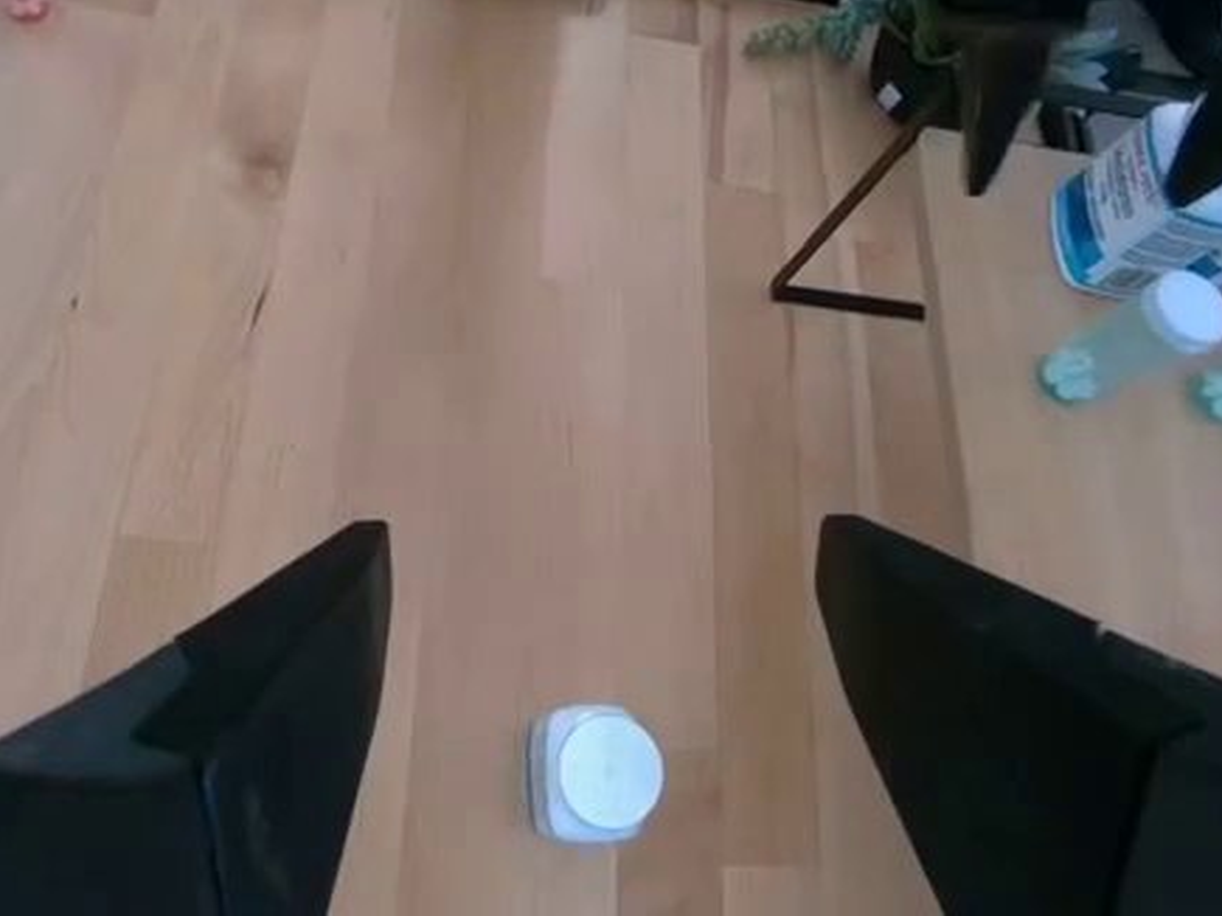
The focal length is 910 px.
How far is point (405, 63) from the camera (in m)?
0.544
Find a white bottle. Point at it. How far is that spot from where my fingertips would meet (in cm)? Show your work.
Where the fingertips would meet: at (617, 553), depth ~ 10.9 cm
White bottle: at (599, 768), depth ~ 32.4 cm
Ahead = object depth - fingertip depth = 32.4 - 10.9 = 21.5 cm
Right of the fingertips ~ 1.5 cm
Down from the fingertips ~ 11.4 cm
Total distance = sqrt(ahead**2 + right**2 + down**2) = sqrt(21.5**2 + 1.5**2 + 11.4**2) = 24.4 cm
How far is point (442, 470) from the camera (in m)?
0.448
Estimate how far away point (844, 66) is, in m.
0.601
